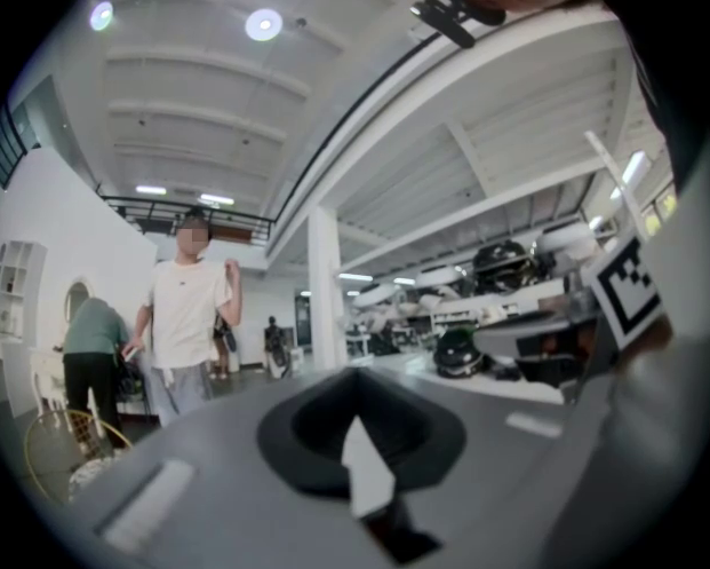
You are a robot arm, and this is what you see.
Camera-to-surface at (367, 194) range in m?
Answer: Approximately 2.00 metres.
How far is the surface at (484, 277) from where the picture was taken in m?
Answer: Estimated at 0.71 metres.
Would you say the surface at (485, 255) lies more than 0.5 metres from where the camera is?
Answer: Yes.
